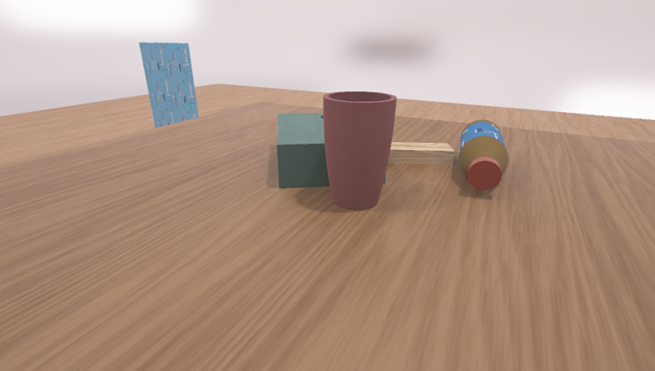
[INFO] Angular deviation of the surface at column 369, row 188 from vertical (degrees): 9 degrees
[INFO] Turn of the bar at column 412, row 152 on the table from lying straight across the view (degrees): 4 degrees
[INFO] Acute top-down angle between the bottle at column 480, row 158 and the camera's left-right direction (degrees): 69 degrees
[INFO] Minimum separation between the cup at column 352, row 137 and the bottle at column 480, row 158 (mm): 82 mm
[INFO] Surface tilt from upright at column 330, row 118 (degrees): 2 degrees
